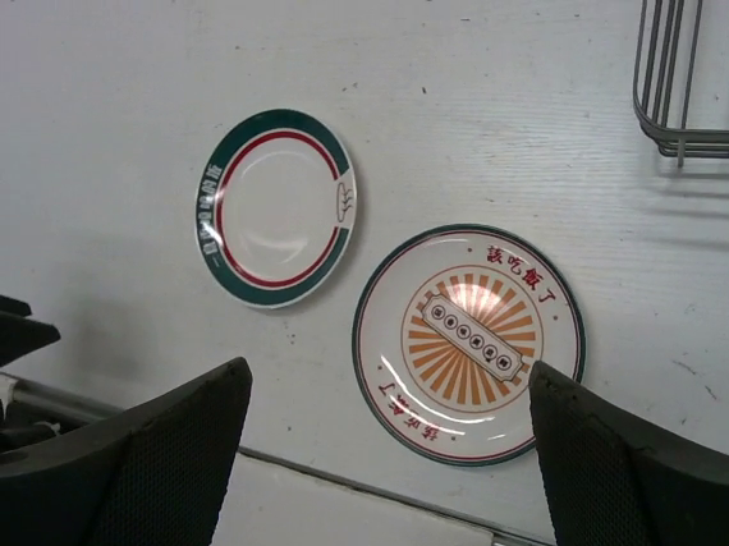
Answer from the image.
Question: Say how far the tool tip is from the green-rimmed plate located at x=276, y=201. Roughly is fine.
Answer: I estimate 14in.

